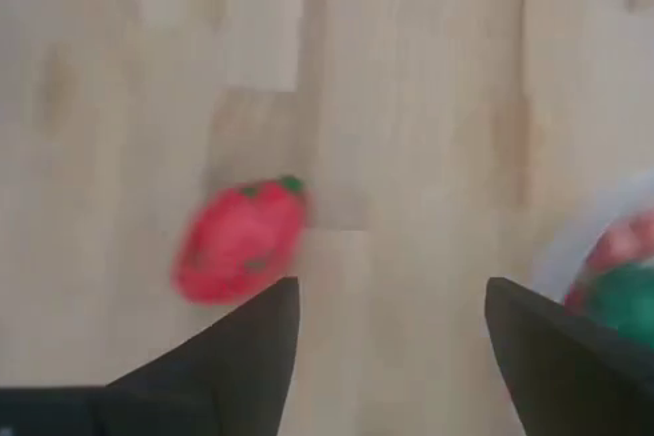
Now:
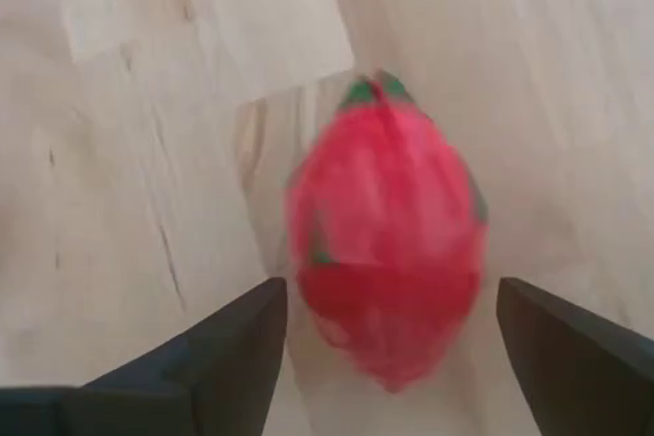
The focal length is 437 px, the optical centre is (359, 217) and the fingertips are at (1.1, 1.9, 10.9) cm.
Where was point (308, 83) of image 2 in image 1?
[269, 92]
